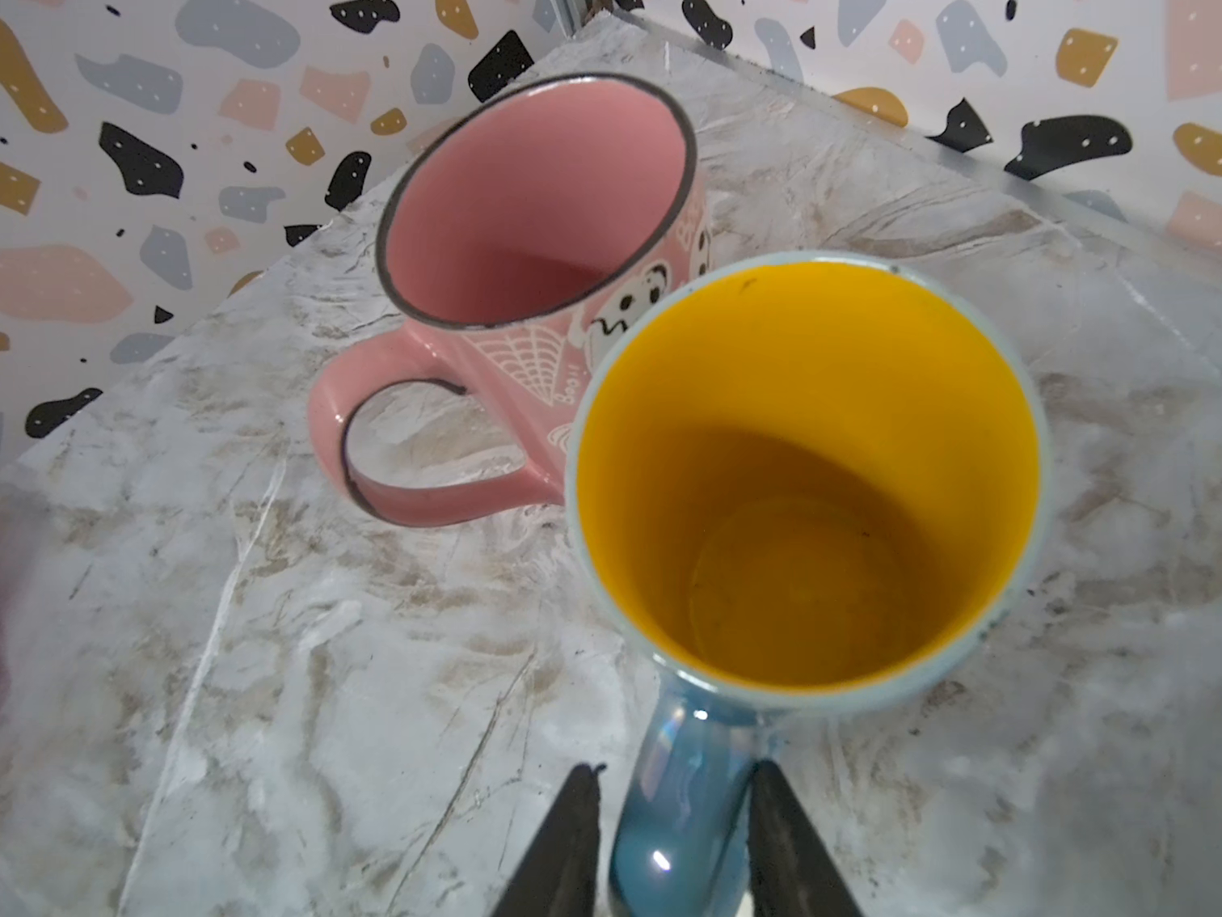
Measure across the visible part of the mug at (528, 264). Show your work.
Physical size ~ 13.4 cm
Edge pixels: (371, 513), (644, 81)
Apparent size = sqrt((644 - 371)**2 + (513 - 81)**2) = 511 px
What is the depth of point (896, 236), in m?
0.26
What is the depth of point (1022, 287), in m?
0.23
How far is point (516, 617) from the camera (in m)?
0.22
